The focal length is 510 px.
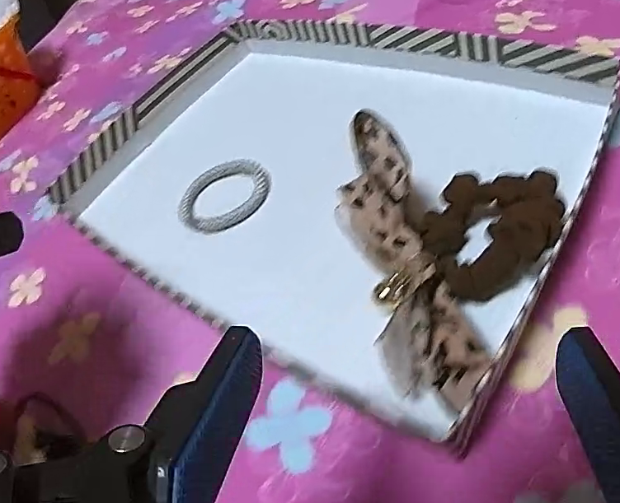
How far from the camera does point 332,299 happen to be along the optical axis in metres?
0.242

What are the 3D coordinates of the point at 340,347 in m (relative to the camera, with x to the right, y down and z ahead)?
(0.013, 0.043, 0.225)

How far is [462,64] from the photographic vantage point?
0.303 m

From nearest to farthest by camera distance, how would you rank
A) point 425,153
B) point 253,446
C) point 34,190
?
point 253,446
point 425,153
point 34,190

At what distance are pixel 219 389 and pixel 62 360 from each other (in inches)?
9.24

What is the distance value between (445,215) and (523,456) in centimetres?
11.3

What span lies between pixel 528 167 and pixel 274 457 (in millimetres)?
192

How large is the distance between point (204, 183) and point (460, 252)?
0.178 meters

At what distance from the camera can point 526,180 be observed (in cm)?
21.9

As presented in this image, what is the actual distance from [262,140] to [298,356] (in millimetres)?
171

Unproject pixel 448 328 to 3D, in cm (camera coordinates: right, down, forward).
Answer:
(4.5, 2.6, 16.3)

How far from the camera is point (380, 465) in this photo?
186 millimetres

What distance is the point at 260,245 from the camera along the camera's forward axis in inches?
11.04

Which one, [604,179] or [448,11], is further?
[448,11]

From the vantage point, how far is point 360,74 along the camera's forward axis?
1.169 ft

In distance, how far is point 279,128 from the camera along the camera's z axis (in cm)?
34.7

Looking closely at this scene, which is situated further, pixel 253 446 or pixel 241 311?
pixel 241 311

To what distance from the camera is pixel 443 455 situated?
179mm

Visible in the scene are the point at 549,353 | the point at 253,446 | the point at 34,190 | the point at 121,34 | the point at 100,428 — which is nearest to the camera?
the point at 549,353

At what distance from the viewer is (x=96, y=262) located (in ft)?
1.079

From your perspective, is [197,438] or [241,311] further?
[241,311]

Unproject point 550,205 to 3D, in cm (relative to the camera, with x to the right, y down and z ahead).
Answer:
(10.6, -1.9, 20.6)

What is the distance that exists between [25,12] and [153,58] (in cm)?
105.5
